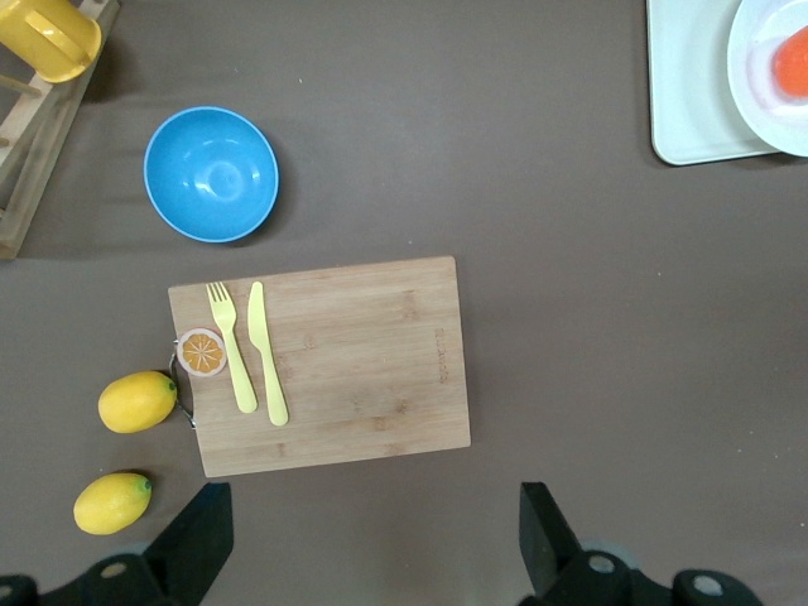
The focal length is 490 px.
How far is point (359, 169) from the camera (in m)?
0.554
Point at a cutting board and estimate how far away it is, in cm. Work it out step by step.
Position in the image: (366, 335)
Edges: (189, 382), (463, 350)
Size in pixels = √((463 - 189)² + (382 - 350)²) = 276 px
Actual size ≈ 32.4 cm
Depth = focal length × actual size / size in pixels = 490 × 32.4 / 276 = 57.5 cm
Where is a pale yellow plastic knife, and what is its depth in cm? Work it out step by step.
Position in the image: (256, 314)
Edges: (251, 288), (278, 424)
Size in pixels = √((278 - 251)² + (424 - 288)²) = 139 px
Actual size ≈ 16.5 cm
Depth = focal length × actual size / size in pixels = 490 × 16.5 / 139 = 58.2 cm
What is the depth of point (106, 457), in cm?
59.5
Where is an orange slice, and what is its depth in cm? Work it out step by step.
Position in the image: (200, 347)
Edges: (177, 352), (225, 352)
Size in pixels = 225 - 177 = 48 px
Actual size ≈ 5.5 cm
Depth = focal length × actual size / size in pixels = 490 × 5.5 / 48 = 56.1 cm
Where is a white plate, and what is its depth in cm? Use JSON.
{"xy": [764, 24], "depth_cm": 55.3}
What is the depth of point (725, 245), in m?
0.596
